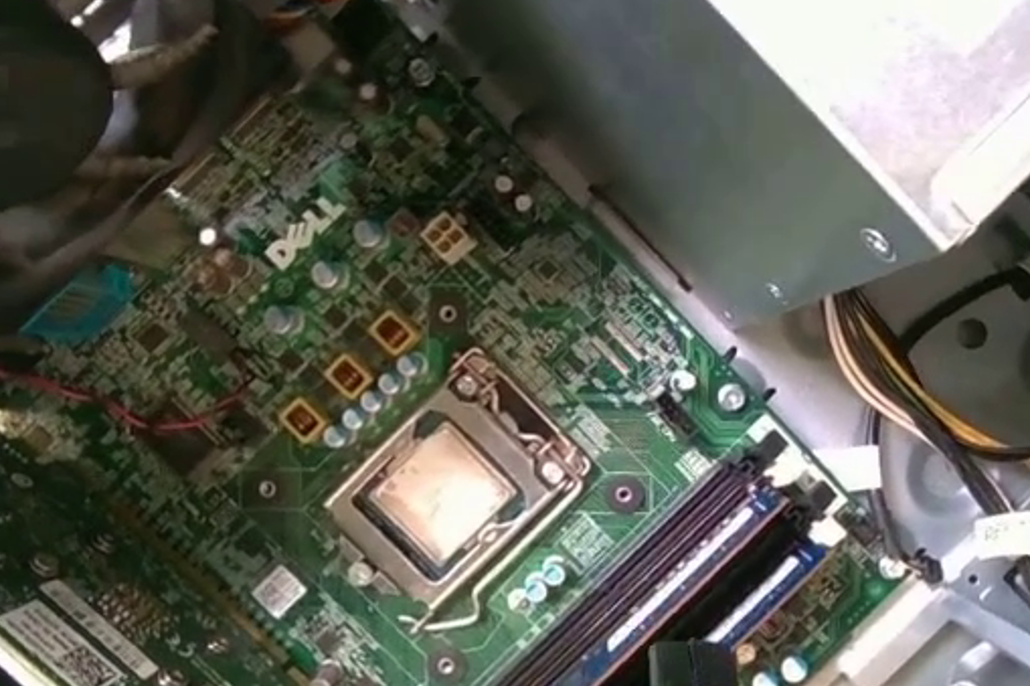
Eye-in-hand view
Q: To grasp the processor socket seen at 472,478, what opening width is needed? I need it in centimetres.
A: 6.7 cm
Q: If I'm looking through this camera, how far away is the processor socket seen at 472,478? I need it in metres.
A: 0.234 m
